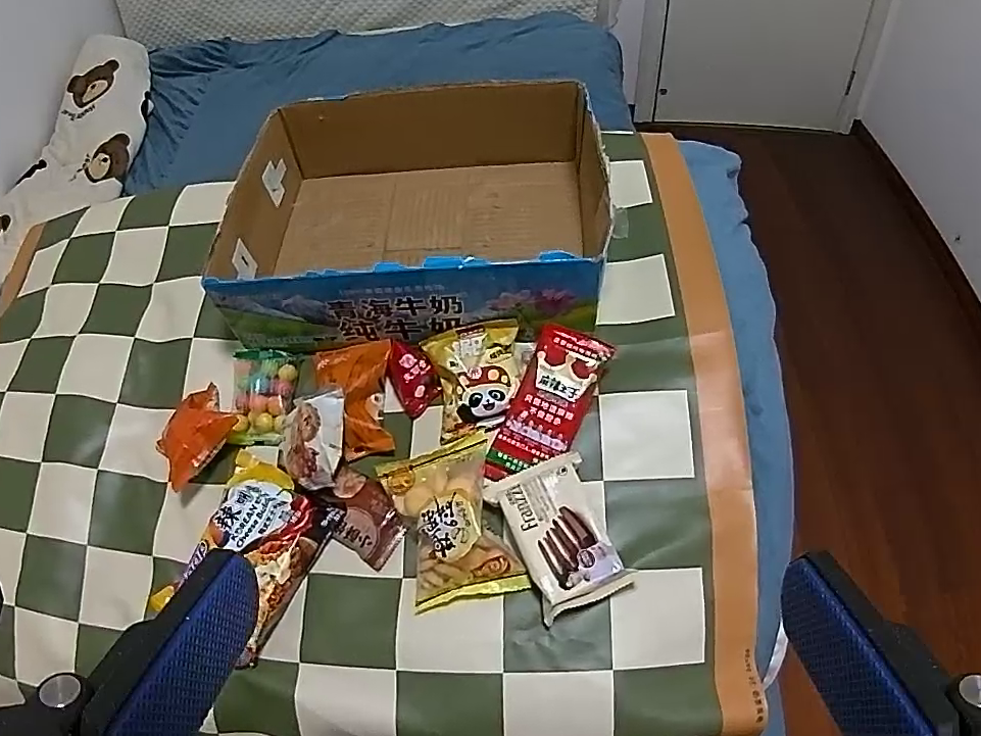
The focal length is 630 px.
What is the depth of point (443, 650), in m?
0.398
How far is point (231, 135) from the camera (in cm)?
133.7
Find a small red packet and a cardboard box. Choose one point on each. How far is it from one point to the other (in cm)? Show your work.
Small red packet: at (560, 383), depth ≈ 46.7 cm
Cardboard box: at (435, 207), depth ≈ 62.8 cm
Gap in the image plane ≈ 20.9 cm
Depth gap = 62.8 - 46.7 = 16.1 cm
Distance = sqrt(gap in the image plane^2 + depth gap^2) = sqrt(20.9^2 + 16.1^2) = 26.4 cm
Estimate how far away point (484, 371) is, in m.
0.480
